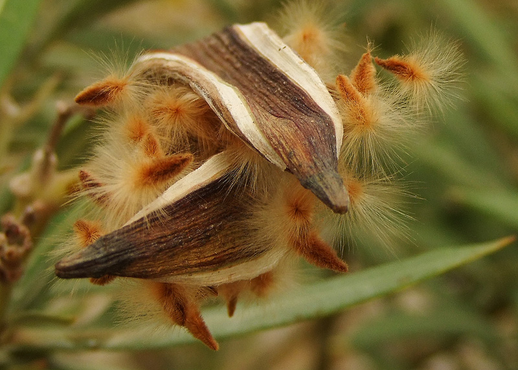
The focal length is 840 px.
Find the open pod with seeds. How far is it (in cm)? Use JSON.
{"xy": [237, 165], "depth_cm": 8.6}
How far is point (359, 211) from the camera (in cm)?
9.1
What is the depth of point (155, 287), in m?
0.09
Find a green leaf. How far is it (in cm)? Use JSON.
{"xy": [277, 307], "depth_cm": 12.3}
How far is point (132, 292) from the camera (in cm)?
9.1
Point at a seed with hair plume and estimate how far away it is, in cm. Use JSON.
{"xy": [184, 310], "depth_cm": 8.9}
